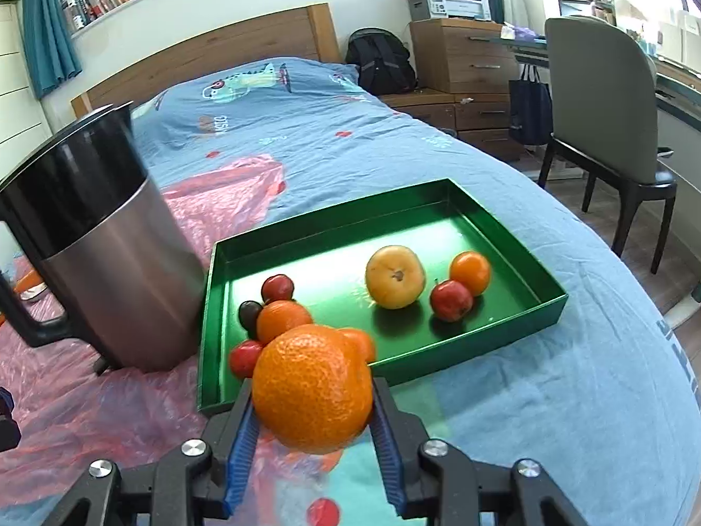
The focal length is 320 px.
Operator: Taking horizontal pixel position as a number rising toward the right, does the orange fruit at pixel (312, 380) score higher than the tangerine at pixel (469, 269)?
Robot: no
Operator: Does moving the tangerine at pixel (469, 269) to the image centre require decreasing its x-coordinate?
Robot: yes
Operator: With image x growing to the right, if the target is the red apple at pixel (452, 299) and the gripper is at the orange fruit at pixel (312, 380), is the error (target x minus gripper x) negative or positive?
Robot: positive
Operator: After turning the picture upside down, would the orange fruit at pixel (312, 380) end up nearer the top edge than the red apple at pixel (452, 299)?
Robot: yes
Operator: If the red apple at pixel (452, 299) were picked up and set down right beside the orange fruit at pixel (312, 380), would it have moved mostly away from the camera or toward the camera?
Robot: toward the camera
Operator: Going from the bottom of the image toward the top, which do you get to later: the tangerine at pixel (469, 269) or the orange fruit at pixel (312, 380)?
Robot: the tangerine
